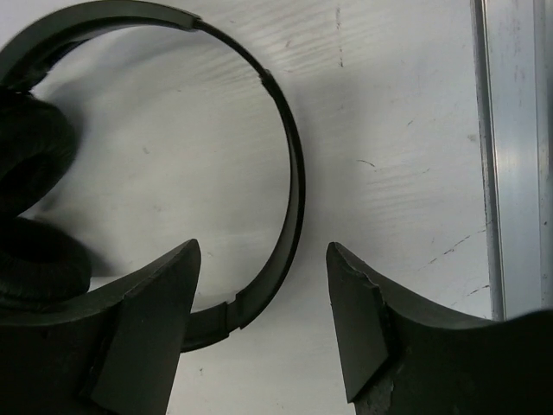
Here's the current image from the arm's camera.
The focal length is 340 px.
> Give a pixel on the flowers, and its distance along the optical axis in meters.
I can't spot any flowers.
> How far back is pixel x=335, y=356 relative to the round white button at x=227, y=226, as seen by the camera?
I can't find the round white button in this picture.
